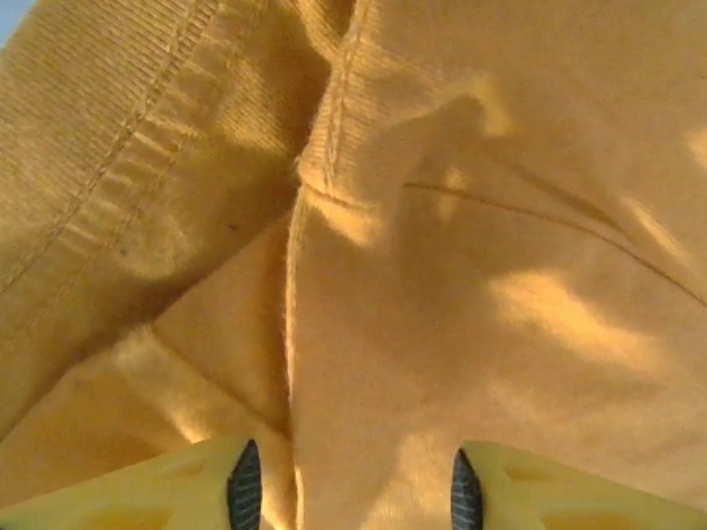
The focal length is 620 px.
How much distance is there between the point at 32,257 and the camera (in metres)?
0.090

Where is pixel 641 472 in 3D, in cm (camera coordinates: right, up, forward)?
(5.8, -4.1, 12.5)

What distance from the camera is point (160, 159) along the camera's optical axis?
89 millimetres

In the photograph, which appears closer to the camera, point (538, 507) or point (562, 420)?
point (538, 507)

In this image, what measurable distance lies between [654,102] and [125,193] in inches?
3.29

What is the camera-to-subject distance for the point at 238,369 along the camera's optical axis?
0.099m

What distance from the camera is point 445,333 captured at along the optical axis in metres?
0.105

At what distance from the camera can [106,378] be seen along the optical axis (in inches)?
3.74

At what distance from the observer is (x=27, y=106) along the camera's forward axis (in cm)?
8.4

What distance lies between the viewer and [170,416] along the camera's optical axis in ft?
0.320

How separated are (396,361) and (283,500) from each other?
31mm

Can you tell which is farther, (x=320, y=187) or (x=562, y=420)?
(x=562, y=420)

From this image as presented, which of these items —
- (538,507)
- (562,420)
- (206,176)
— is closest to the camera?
(538,507)

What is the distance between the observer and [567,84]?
94 millimetres

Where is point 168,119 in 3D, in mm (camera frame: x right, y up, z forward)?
(-26, 21, 87)

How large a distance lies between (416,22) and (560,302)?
52mm

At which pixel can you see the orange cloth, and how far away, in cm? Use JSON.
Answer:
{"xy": [570, 174], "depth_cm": 10.1}
